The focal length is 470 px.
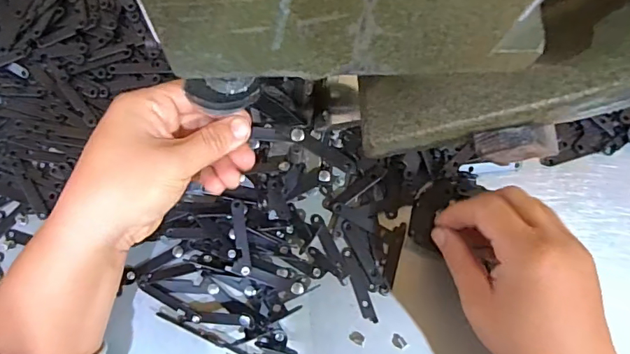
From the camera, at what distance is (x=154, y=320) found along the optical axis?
1.052 ft

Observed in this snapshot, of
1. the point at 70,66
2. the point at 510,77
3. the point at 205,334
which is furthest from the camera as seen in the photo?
the point at 70,66

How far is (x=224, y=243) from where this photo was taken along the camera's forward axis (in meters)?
0.324

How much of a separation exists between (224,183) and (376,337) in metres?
0.151

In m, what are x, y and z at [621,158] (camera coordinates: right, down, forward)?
(0.231, -0.014, 0.375)

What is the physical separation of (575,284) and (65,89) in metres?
0.370

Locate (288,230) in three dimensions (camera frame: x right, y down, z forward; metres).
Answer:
(-0.019, 0.038, 0.333)

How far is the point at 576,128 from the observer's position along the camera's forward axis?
1.235 ft

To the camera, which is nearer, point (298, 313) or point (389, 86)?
point (389, 86)

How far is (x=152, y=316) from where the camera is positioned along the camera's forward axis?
0.321 meters

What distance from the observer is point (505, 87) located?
15.5 cm

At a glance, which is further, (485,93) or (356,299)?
(356,299)

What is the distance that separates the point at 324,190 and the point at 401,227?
0.062 meters

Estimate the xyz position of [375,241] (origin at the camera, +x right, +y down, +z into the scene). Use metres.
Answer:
(0.043, 0.047, 0.343)

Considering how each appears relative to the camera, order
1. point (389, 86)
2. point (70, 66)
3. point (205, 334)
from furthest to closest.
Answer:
point (70, 66) → point (205, 334) → point (389, 86)

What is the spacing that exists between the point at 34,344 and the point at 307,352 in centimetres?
17.0

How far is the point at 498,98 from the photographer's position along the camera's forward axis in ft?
0.513

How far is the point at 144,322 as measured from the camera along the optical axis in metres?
0.319

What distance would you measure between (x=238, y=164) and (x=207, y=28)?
0.193 m

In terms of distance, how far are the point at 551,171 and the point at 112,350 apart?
348 millimetres

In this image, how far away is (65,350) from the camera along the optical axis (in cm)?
25.4

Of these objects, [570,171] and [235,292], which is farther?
[570,171]

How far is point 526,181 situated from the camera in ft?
1.214
